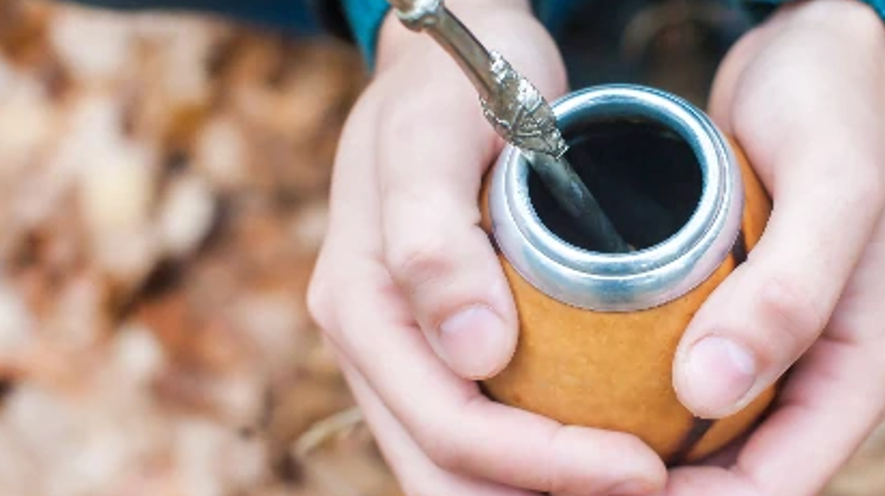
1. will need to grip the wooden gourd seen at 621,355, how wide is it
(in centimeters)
From the image, the width of the wooden gourd seen at 621,355 is estimated at 9 centimeters.
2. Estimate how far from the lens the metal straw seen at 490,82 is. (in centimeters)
From where the picture was taken, the metal straw seen at 490,82 is about 49 centimeters away.
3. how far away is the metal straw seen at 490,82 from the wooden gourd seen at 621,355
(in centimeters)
distance from the wooden gourd seen at 621,355 to the metal straw seen at 490,82 is roughly 9 centimeters
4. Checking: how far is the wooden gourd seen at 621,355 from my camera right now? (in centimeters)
The z-distance from the camera to the wooden gourd seen at 621,355 is 53 centimeters.
